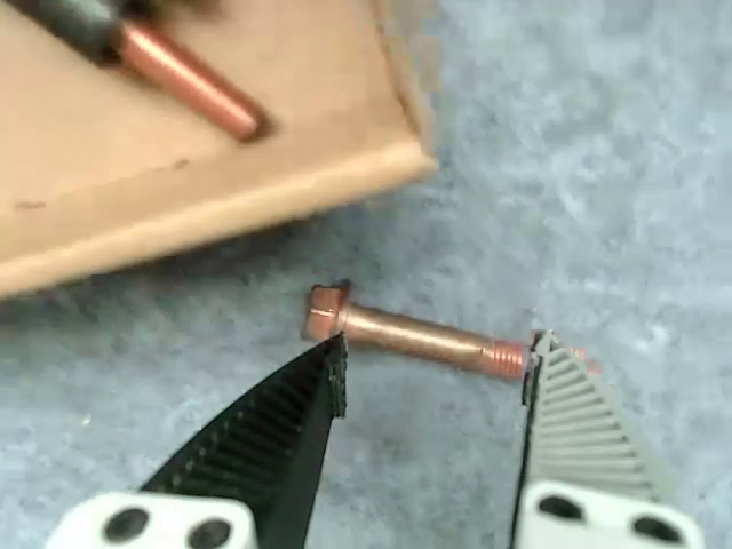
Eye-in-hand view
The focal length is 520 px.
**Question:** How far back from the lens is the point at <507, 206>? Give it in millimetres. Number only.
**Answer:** 126

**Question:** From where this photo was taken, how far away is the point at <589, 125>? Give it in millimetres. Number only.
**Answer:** 117

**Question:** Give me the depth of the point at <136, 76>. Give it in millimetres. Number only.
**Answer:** 115

